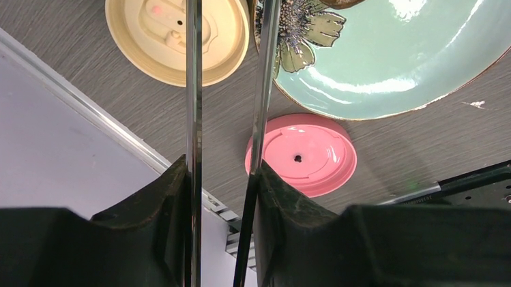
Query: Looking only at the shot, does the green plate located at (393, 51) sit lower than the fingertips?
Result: no
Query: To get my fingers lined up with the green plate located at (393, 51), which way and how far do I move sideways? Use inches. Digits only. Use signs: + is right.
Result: 5.7
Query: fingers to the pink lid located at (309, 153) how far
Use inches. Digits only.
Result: 8.5
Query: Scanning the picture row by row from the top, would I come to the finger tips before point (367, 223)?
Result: yes
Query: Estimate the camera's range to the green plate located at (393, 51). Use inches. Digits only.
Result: 9.7
